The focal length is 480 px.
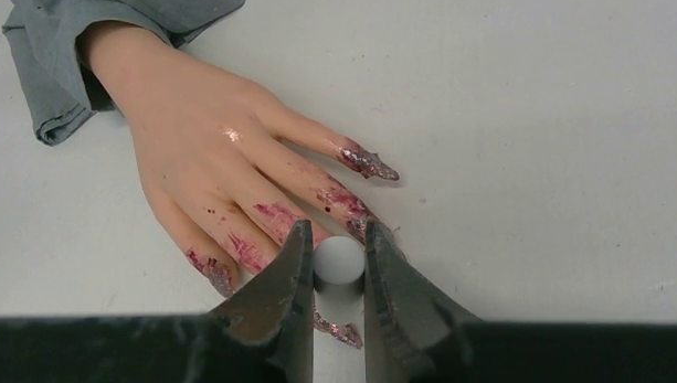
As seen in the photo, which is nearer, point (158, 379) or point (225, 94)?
point (158, 379)

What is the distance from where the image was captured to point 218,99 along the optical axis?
0.731 ft

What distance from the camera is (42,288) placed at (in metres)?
0.288

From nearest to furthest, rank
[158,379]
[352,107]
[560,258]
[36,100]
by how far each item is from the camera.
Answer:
[158,379], [560,258], [352,107], [36,100]

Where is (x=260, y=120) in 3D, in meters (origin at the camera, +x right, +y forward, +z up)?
(-0.036, 0.216, 0.032)

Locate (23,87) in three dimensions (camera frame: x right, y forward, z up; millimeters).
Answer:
(-243, 367, 80)

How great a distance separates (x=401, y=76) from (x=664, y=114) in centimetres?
11.6

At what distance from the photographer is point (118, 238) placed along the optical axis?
278 mm

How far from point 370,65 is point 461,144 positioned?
0.233 feet

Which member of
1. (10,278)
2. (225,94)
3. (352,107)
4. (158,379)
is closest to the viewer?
(158,379)

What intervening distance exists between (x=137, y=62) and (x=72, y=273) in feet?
0.428

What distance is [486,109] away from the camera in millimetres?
214

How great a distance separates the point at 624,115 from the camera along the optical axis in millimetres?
187

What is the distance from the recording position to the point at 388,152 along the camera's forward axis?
226mm

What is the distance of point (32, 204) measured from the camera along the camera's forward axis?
32.6 cm

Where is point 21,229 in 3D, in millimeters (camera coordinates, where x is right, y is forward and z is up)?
(-210, 319, -25)

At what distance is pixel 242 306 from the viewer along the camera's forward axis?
84mm

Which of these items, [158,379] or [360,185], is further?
[360,185]

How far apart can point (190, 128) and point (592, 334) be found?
0.210 m

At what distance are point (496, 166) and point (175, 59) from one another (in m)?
0.170

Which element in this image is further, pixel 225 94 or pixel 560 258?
pixel 225 94

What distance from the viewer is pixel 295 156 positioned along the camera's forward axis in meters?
0.208

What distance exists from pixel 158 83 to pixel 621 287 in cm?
22.2
